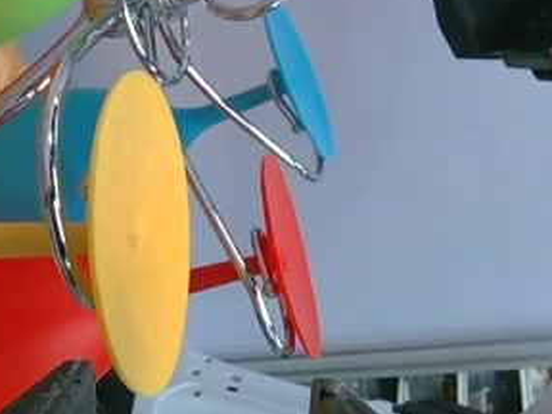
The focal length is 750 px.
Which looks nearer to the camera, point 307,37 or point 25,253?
point 25,253

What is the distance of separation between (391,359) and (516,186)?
0.793 ft

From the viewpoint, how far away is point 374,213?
792mm

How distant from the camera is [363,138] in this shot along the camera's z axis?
75.4 cm

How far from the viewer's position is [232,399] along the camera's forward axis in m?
0.537

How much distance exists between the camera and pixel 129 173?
0.538ft

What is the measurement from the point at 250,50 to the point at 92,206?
0.613m

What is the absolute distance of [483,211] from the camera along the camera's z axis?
0.769 metres

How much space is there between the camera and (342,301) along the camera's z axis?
0.854 meters

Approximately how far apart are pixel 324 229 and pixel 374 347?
0.167 meters

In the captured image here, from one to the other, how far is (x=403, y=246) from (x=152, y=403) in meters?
0.368

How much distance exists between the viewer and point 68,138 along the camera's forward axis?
1.065 ft

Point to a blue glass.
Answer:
(6, 163)

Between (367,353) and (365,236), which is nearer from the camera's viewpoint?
(365,236)

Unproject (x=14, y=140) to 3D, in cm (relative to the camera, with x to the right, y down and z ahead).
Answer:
(-11.7, -3.0, 32.9)

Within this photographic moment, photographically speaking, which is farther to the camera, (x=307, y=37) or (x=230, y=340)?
(x=230, y=340)

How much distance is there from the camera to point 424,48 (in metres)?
0.702

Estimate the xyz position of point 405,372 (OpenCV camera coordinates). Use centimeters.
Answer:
(14.8, 19.1, 86.5)
